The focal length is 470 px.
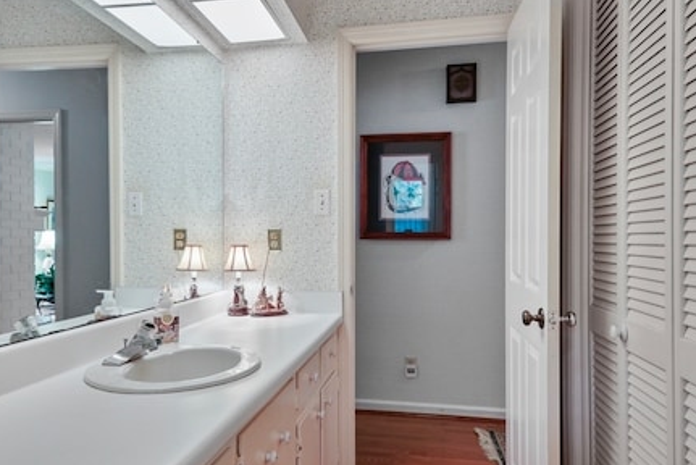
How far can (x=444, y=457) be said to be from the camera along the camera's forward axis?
2.54 m

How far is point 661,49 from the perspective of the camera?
47.9 inches

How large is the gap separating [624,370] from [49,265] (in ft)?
5.18

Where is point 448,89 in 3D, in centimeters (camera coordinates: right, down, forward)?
(63, -91, 312)

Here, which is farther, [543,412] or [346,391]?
[346,391]

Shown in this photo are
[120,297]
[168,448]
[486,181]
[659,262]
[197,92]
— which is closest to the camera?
[168,448]

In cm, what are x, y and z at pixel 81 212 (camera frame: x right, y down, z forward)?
(-76, -6, 129)

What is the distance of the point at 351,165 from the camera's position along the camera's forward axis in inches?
88.4

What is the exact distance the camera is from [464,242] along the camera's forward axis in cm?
313

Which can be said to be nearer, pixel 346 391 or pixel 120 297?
pixel 120 297

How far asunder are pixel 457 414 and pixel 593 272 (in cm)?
183

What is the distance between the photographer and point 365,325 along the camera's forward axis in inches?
127

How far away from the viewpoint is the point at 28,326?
1069 millimetres

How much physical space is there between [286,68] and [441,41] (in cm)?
72

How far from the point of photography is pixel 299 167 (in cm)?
224

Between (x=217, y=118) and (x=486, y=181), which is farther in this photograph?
(x=486, y=181)

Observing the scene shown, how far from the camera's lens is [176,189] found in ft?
6.25

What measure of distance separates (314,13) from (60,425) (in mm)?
2055

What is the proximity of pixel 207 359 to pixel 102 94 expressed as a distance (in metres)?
0.86

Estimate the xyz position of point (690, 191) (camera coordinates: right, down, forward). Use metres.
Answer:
(0.74, -0.09, 1.08)

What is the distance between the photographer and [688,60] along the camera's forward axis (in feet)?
3.58

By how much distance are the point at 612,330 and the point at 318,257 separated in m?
1.22

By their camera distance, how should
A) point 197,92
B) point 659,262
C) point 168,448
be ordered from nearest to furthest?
point 168,448 < point 659,262 < point 197,92
